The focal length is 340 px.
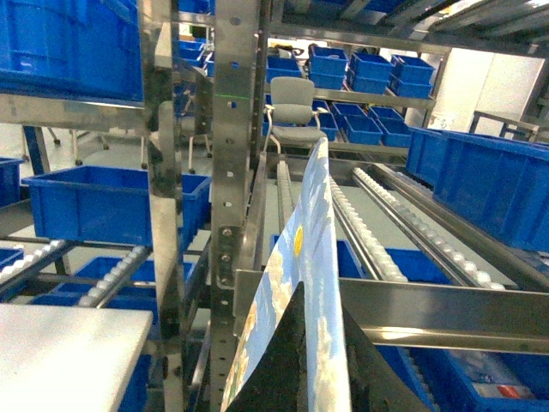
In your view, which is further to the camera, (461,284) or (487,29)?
(487,29)

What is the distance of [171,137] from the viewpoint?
1.428ft

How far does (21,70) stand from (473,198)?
788 millimetres

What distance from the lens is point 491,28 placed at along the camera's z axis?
3.419 ft

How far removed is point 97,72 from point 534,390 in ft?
4.32

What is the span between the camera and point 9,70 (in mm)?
386

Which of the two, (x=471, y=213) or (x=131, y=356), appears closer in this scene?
(x=131, y=356)

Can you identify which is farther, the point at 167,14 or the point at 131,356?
the point at 131,356

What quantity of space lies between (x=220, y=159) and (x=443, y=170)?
23.55 inches

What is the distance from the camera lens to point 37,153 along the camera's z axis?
1.19 metres

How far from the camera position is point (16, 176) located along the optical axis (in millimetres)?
1194

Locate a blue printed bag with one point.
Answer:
[308,232]

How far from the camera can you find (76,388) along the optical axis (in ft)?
1.46

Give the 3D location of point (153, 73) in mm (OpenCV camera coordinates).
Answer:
(-150, -162, 396)

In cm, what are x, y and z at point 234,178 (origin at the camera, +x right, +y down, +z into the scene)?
(-7.0, -5.0, 49.5)

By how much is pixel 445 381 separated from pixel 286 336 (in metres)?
1.02

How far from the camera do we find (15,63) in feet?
1.28

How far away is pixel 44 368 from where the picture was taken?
0.47 meters
